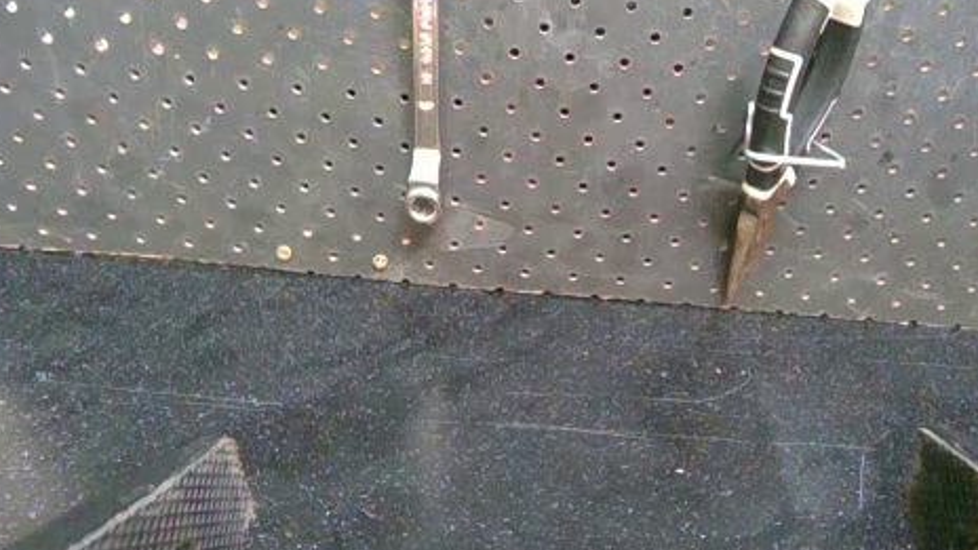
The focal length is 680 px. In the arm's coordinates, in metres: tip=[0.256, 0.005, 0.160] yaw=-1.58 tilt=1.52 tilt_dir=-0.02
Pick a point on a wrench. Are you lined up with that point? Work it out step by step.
Wrench: pixel (420, 34)
Spot straight below the gripper: below the picture
Gap right in the picture ≈ -0.071 m
Gap up in the picture ≈ 0.247 m
Picture right, in the arm's axes = (cos(yaw), sin(yaw)) = (cos(-1.58), sin(-1.58)) = (-0.009, -1.000)
Picture up, in the arm's axes = (-sin(yaw), cos(yaw)) = (1.000, -0.009)
Move = gap right * picture right + gap up * picture up = -0.071 * (-0.009, -1.000) + 0.247 * (1.000, -0.009) = (0.248, 0.069) m
New position = tip + move = (0.256, 0.005) + (0.248, 0.069) = (0.504, 0.074) m
Distance to move = sqrt(0.248^2 + 0.069^2) = 0.257 m
Lined up (within 0.02 m)? 0.257 >= 0.02, so no
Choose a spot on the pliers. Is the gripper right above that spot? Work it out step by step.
Pliers: pixel (785, 119)
Spot straight below the gripper: below the picture
Gap right in the picture ≈ 0.098 m
Gap up in the picture ≈ 0.225 m
Picture right, in the arm's axes = (cos(yaw), sin(yaw)) = (cos(-1.58), sin(-1.58)) = (-0.009, -1.000)
Picture up, in the arm's axes = (-sin(yaw), cos(yaw)) = (1.000, -0.009)
Move = gap right * picture right + gap up * picture up = 0.098 * (-0.009, -1.000) + 0.225 * (1.000, -0.009) = (0.224, -0.100) m
New position = tip + move = (0.256, 0.005) + (0.224, -0.100) = (0.480, -0.095) m
Distance to move = sqrt(0.224^2 + (-0.100)^2) = 0.245 m
Lined up (within 0.02 m)? 0.245 >= 0.02, so no
